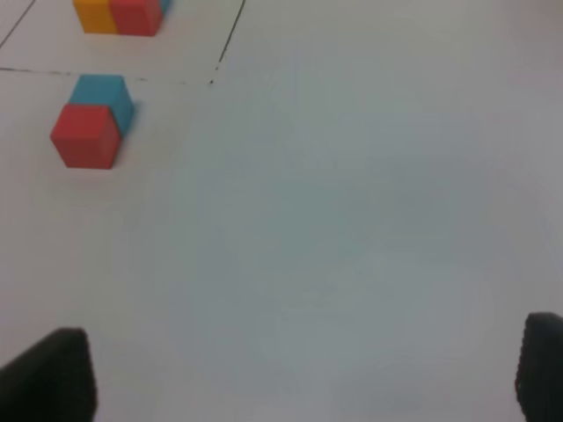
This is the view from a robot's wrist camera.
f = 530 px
Is the spot at pixel x=531, y=173 less than 80 centimetres out from the lens? Answer yes or no.
yes
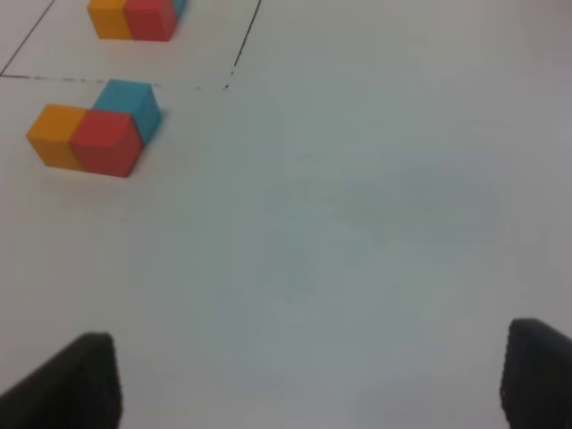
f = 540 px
Is the spot at pixel x=306, y=48 less than 30 centimetres out from the lens? Answer yes or no.
no
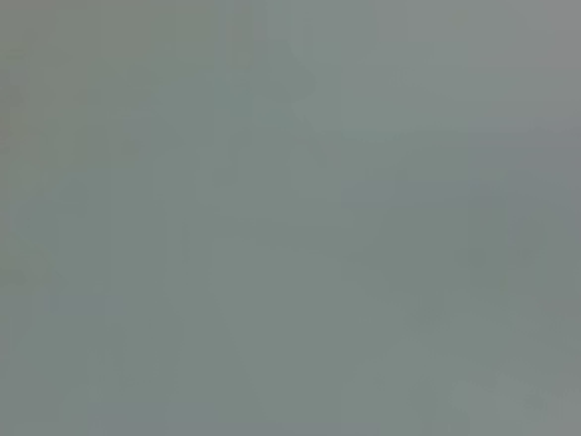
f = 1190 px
Is the spot at pixel x=314, y=0 less than 80 centimetres out from the lens? Answer yes or no.
yes
